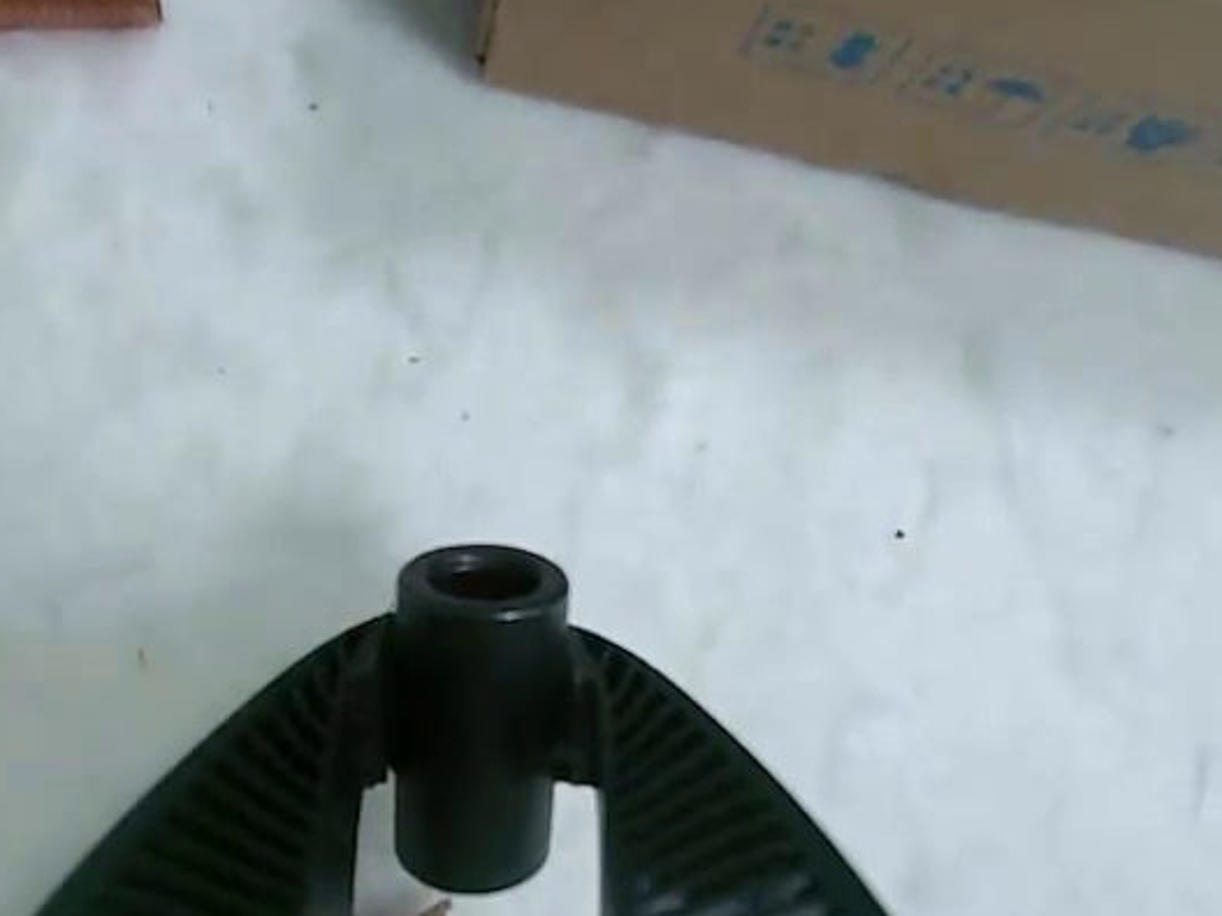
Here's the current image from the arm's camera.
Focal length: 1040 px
To pick up the smooth black sleeve, how wide is it across? Answer: ~2.5 cm
How much length does the smooth black sleeve have? Answer: ~4.0 cm
Depth estimate for the smooth black sleeve, please. Answer: ~11.6 cm
